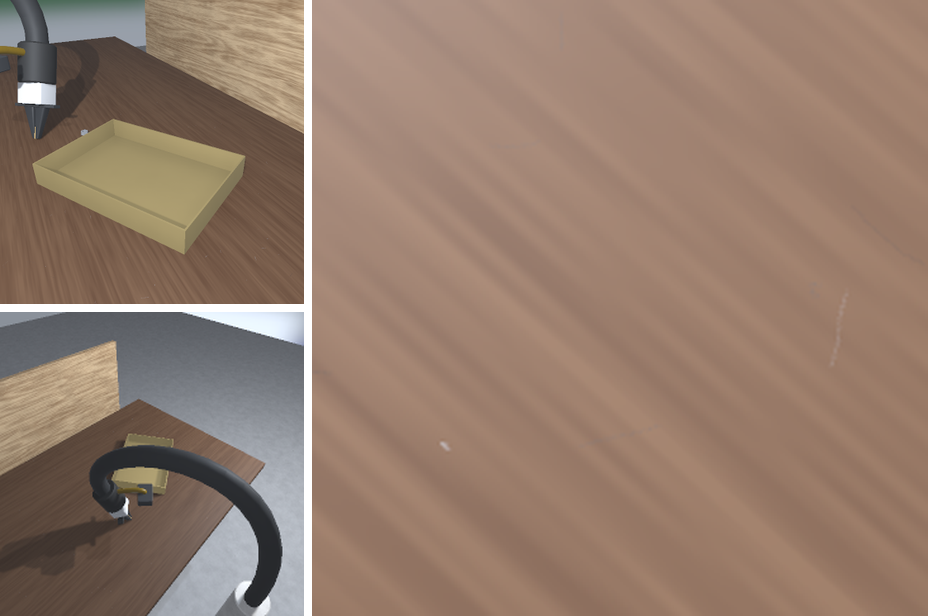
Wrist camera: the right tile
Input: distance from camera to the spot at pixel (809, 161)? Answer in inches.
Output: approx. 6 inches
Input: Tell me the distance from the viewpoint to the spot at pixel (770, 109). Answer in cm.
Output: approx. 14 centimetres
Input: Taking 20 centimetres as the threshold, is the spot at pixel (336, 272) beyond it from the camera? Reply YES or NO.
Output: NO
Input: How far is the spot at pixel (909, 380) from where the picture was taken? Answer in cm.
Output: approx. 14 centimetres
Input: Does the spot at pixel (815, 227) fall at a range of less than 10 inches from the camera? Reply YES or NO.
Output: YES
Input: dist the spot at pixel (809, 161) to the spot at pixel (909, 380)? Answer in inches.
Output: approx. 1 inch
